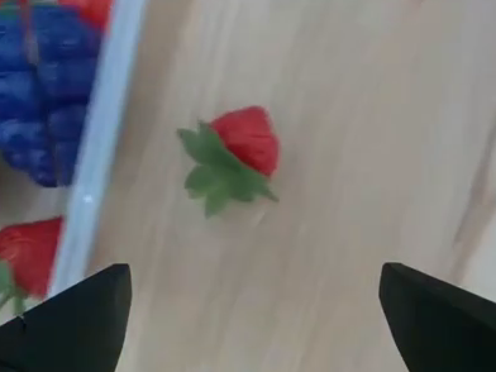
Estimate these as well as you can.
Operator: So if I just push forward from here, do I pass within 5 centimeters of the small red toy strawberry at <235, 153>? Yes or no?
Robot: Yes
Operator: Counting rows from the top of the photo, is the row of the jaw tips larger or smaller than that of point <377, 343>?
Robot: Smaller
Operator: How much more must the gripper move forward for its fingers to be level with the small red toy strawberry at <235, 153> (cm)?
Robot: 4.8 centimeters
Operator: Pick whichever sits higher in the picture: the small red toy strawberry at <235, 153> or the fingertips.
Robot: The small red toy strawberry at <235, 153>
